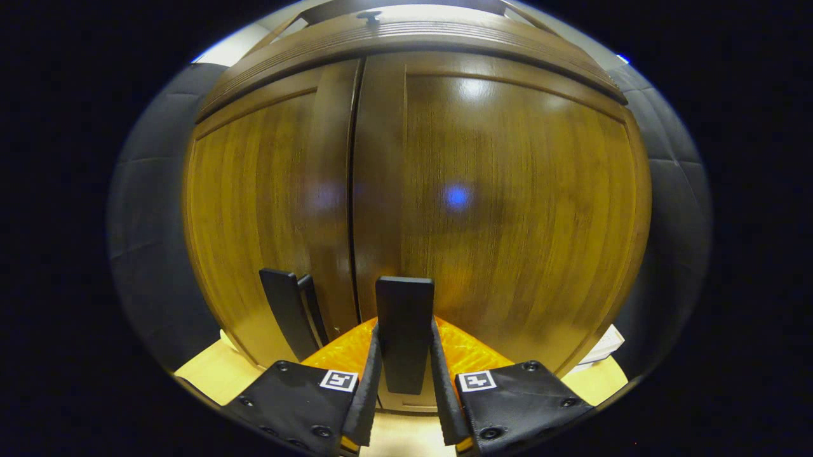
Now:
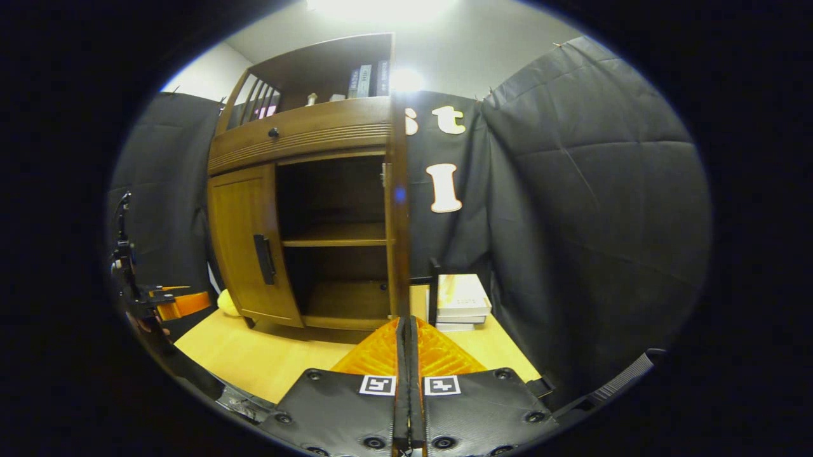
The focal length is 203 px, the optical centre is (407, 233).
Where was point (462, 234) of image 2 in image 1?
hidden
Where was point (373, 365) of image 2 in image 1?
on the gripper
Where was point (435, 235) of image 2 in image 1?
hidden
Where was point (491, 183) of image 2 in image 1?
hidden
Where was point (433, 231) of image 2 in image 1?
hidden
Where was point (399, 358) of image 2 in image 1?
on the gripper
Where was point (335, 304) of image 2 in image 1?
hidden
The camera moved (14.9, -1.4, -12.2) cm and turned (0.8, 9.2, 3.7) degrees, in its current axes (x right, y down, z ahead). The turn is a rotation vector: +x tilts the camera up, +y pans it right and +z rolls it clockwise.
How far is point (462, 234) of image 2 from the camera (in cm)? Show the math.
Match in image 1: hidden, so can't triangulate
Depth ≈ 117.6 cm
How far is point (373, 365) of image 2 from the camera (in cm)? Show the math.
Match in image 1: it moves with the camera, so can't triangulate
Depth ≈ 7.9 cm
